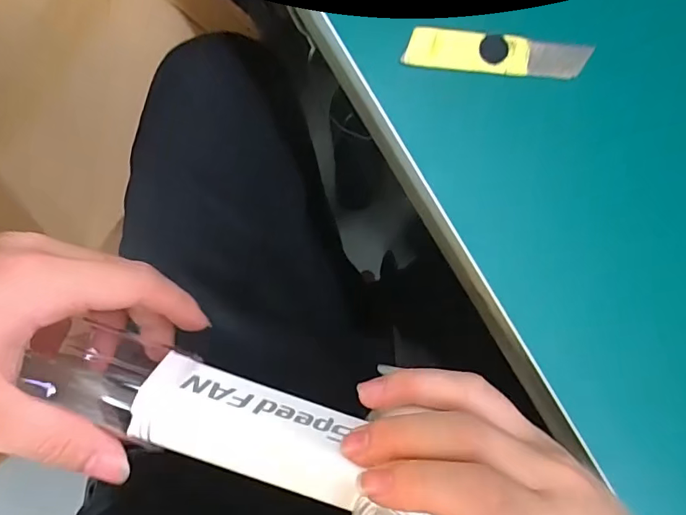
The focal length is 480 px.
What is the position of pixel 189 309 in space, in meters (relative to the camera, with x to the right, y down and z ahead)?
(-0.069, 0.024, 0.218)

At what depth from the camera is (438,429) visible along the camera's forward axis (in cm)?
17.9

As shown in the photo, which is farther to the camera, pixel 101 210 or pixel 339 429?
pixel 101 210

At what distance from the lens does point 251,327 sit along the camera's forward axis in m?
0.408

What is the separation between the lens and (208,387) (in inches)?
7.94

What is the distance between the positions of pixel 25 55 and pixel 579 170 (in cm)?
82.1

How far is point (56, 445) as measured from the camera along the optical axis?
18.1 centimetres

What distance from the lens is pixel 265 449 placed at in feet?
0.644

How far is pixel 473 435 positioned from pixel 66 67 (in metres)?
0.573

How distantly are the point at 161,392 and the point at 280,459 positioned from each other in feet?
0.180

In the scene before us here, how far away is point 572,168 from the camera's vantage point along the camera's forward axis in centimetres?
85.0

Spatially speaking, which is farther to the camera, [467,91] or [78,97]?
[467,91]

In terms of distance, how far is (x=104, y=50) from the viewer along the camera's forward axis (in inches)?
21.01

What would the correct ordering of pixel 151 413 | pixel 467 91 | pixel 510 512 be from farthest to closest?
1. pixel 467 91
2. pixel 151 413
3. pixel 510 512

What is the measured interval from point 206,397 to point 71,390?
7.3cm

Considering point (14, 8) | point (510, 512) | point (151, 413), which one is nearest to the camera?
point (510, 512)

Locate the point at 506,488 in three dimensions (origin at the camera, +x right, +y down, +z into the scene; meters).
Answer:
(0.055, 0.078, 0.163)

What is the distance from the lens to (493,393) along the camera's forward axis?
0.665 ft

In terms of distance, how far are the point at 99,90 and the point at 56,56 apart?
0.056m

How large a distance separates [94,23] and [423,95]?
21.30 inches

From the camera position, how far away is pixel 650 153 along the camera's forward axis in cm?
74.9

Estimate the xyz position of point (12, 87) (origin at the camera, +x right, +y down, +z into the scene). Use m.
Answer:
(-0.360, -0.185, 0.527)
